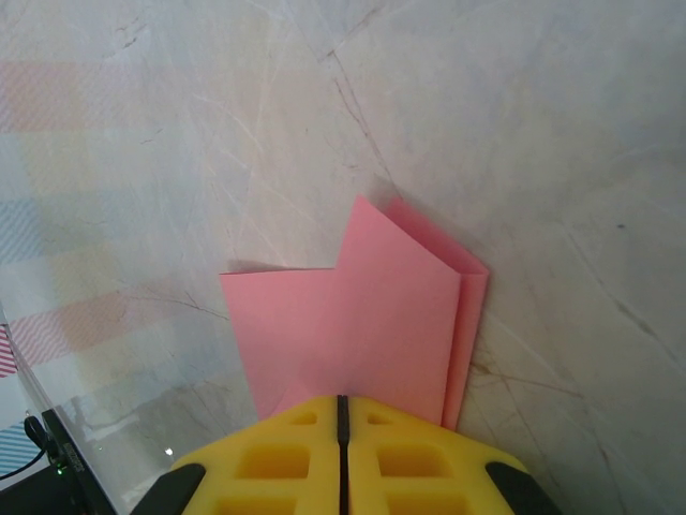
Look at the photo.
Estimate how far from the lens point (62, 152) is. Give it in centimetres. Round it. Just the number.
19
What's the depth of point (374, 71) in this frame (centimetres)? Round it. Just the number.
7
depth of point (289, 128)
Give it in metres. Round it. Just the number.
0.08
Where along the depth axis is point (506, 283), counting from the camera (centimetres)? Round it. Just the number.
6
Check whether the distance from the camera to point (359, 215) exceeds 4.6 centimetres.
Yes.
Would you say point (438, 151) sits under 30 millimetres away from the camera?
No.
